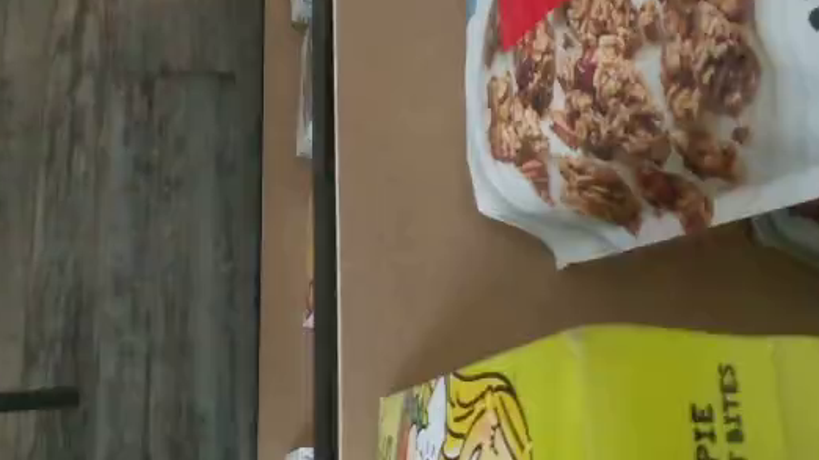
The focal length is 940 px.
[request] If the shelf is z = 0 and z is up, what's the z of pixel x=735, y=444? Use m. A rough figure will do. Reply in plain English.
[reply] Measured up from the shelf, pixel x=735, y=444 is at 0.15 metres.
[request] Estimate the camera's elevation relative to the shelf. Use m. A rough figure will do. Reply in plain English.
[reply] The lens's height over the shelf is 0.30 metres.
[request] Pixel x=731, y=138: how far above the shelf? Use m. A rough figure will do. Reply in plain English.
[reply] Relative to the shelf, the height of pixel x=731, y=138 is 0.11 metres.
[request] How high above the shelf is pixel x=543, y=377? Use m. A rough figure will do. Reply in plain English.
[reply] Measured up from the shelf, pixel x=543, y=377 is at 0.14 metres.
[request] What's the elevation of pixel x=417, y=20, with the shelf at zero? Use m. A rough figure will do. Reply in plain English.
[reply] Relative to the shelf, the height of pixel x=417, y=20 is 0.00 metres.
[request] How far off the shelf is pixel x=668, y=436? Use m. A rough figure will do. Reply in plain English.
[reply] Relative to the shelf, the height of pixel x=668, y=436 is 0.15 metres.
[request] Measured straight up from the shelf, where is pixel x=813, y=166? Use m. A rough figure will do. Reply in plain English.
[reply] Pixel x=813, y=166 is 0.13 metres above the shelf.
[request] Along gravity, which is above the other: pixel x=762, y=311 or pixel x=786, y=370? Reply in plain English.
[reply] The one that's higher is pixel x=786, y=370.
